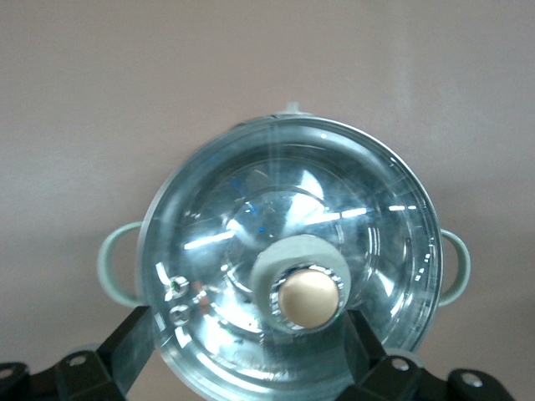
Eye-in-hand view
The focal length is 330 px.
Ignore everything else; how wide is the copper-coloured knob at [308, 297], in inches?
Roughly 1.5 in.
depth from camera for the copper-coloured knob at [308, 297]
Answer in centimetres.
Looks like 19.3 cm.
